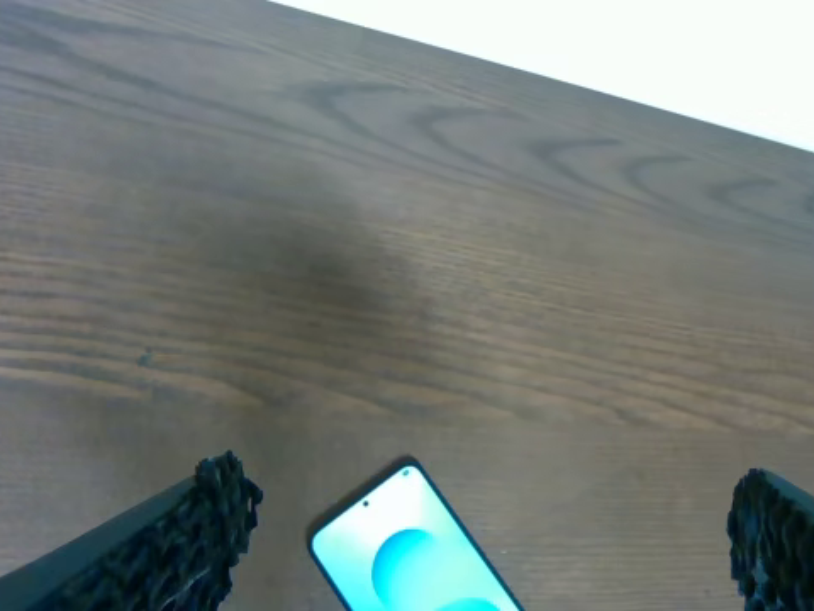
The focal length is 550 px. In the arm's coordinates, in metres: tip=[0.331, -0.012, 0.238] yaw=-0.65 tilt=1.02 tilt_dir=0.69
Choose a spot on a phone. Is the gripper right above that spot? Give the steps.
Phone: at (402, 560)
Where the gripper would land: (331, 578)
Gap right in the picture ≈ 0.038 m
Gap up in the picture ≈ 0.010 m
Picture right, in the arm's axes = (cos(yaw), sin(yaw)) = (cos(-0.65), sin(-0.65)) = (0.796, -0.605)
Picture up, in the arm's axes = (-sin(yaw), cos(yaw)) = (0.605, 0.796)
Move = gap right × picture right + gap up × picture up = 0.038 × (0.796, -0.605) + 0.010 × (0.605, 0.796) = (0.036, -0.015) m
Target = tip + move = (0.331, -0.012) + (0.036, -0.015) = (0.367, -0.027) m
Length of the move = √(0.036² + (-0.015)²) = 0.039 m
Lined up (within 0.02 m)? 0.039 ≥ 0.02, so no
